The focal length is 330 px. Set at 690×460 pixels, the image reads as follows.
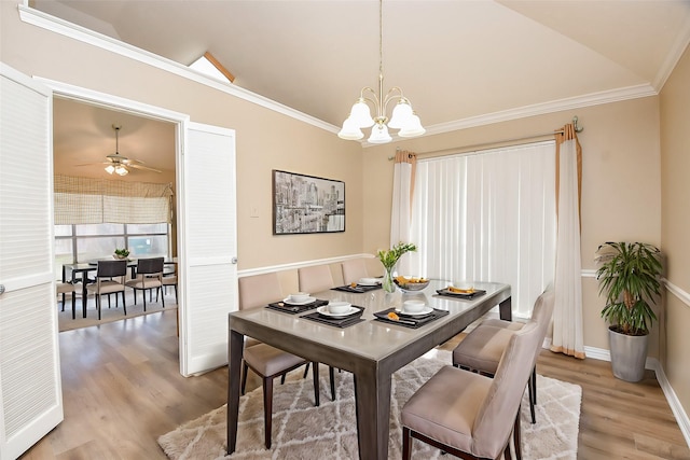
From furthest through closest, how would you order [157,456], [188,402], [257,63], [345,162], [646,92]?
[345,162], [257,63], [646,92], [188,402], [157,456]

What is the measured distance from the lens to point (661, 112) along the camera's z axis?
9.36 ft

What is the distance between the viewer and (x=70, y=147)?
513cm

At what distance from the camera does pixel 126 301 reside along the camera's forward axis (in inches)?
230

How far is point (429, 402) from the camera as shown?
4.98ft

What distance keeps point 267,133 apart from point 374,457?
3.12 meters

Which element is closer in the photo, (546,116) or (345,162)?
(546,116)

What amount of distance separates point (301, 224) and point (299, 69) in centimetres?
175

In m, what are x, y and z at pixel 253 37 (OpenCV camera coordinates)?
(-0.94, -2.00, 3.43)

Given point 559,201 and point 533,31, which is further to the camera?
point 559,201

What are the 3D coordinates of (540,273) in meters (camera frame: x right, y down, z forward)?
(2.08, 0.46, 3.52)

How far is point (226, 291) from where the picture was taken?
3137mm

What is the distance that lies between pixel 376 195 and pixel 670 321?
3270mm

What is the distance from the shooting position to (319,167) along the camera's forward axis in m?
4.21

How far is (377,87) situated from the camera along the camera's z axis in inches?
147

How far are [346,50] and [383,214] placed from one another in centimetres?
220

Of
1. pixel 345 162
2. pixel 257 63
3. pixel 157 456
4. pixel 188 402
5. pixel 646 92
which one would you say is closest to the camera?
pixel 157 456

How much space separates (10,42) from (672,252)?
15.5 feet

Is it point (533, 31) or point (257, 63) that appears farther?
point (257, 63)

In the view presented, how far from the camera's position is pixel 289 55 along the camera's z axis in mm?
3562

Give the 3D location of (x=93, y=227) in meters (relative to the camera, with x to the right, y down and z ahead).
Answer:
(-4.74, -0.04, 6.24)

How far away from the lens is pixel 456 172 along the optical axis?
403 cm

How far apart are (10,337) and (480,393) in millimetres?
2550
